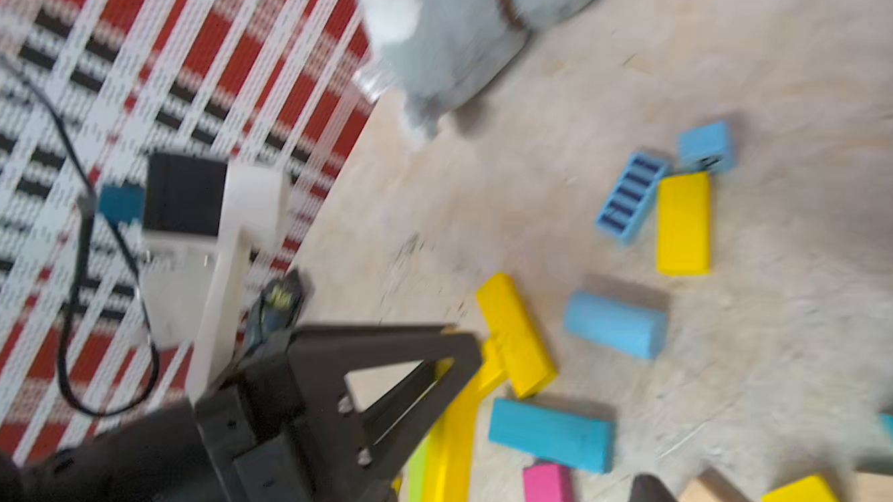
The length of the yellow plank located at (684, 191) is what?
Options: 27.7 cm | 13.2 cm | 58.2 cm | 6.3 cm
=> 6.3 cm
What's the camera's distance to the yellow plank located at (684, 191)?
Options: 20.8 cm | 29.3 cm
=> 29.3 cm
